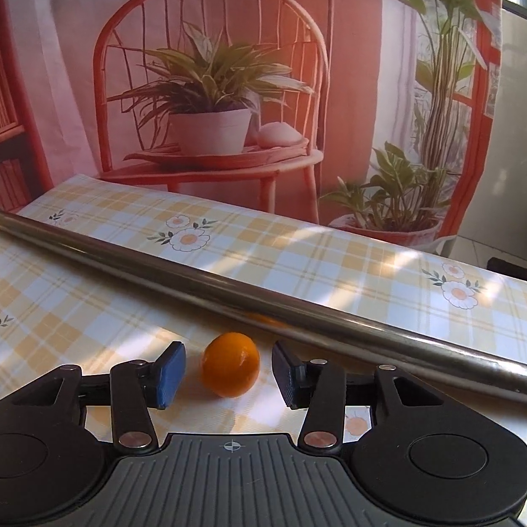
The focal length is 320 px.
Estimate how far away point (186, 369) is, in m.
0.20
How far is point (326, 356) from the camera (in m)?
0.20
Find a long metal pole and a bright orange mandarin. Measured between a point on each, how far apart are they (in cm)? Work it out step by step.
Long metal pole: pixel (295, 318), depth ~ 19.7 cm
Bright orange mandarin: pixel (230, 362), depth ~ 14.2 cm
Difference across the image ~ 4.4 cm
Depth difference = 19.7 - 14.2 = 5.5 cm
Distance = sqrt(difference across the image**2 + depth difference**2) = sqrt(4.4**2 + 5.5**2) = 7.0 cm
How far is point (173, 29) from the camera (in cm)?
37.9
